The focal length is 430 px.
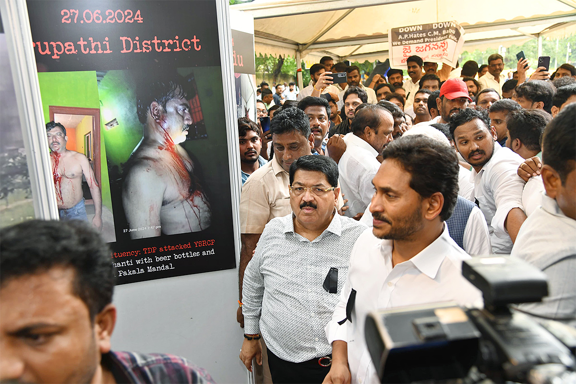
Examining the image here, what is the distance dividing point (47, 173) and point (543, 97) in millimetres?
3985

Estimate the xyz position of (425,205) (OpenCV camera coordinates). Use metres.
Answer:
(0.44, 0.04, 1.38)

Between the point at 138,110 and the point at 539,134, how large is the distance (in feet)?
7.22

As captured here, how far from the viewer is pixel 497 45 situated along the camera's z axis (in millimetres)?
9141

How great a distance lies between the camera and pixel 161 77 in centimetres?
221

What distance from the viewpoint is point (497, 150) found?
250 centimetres

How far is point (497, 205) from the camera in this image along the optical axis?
7.29ft

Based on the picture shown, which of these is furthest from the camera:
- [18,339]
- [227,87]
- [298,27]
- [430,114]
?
[298,27]

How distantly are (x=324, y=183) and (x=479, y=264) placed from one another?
143cm

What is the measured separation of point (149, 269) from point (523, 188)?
1.95 meters

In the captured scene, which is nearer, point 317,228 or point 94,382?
point 94,382

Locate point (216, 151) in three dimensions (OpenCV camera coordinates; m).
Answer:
(-0.39, -0.22, 2.34)

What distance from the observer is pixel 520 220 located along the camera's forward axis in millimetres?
1990

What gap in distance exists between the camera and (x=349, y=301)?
1.53 m

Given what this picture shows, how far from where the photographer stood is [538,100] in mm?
3922

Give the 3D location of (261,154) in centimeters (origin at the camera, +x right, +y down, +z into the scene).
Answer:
(-28, -39, 450)

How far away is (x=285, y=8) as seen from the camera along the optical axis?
4875mm

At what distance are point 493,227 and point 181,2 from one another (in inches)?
77.2

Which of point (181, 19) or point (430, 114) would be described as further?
point (430, 114)

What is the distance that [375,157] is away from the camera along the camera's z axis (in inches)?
128

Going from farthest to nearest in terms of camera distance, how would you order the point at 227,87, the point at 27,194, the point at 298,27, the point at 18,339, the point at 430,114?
the point at 298,27, the point at 430,114, the point at 227,87, the point at 27,194, the point at 18,339

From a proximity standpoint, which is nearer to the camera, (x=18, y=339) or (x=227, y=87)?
(x=18, y=339)

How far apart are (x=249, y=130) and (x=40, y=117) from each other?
65.1 inches
